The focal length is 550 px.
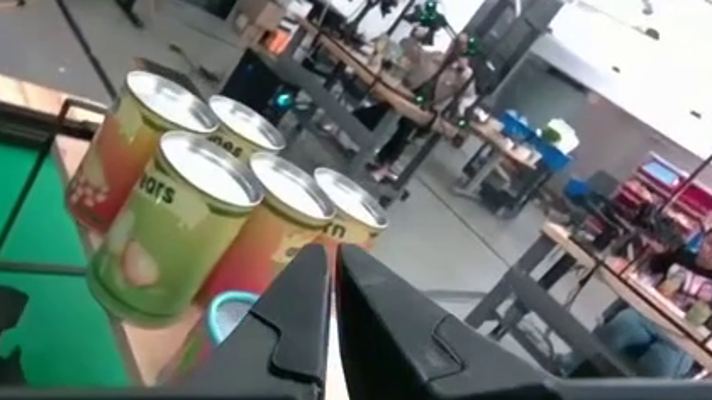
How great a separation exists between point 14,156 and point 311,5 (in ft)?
13.13

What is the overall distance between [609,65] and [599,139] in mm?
579

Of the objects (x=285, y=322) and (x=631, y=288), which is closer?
(x=285, y=322)

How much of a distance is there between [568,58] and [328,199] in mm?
4442

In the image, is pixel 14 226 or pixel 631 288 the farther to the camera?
pixel 631 288

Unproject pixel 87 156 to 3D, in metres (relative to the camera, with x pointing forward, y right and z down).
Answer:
(0.348, -0.180, -0.029)

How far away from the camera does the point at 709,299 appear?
2839 mm

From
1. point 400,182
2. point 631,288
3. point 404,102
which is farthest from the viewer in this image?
point 400,182

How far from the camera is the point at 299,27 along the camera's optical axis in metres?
4.21

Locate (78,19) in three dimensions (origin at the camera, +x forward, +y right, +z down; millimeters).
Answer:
(3414, -1844, -1200)

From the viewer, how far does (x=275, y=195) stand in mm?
331

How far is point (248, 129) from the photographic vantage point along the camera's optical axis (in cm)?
40.7

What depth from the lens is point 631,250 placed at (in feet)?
10.54

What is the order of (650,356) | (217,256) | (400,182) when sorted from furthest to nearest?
(400,182) → (650,356) → (217,256)

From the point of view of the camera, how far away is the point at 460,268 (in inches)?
159.43

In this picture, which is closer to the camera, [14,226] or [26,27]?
[14,226]

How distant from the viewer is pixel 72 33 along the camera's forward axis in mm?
3201

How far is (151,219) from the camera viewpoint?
0.959 feet

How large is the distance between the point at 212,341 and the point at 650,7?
15.086 ft

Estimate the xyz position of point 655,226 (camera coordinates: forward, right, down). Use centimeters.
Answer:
(329.5, 165.3, 14.3)

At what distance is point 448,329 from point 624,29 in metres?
4.71

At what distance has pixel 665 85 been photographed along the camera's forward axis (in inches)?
163.51
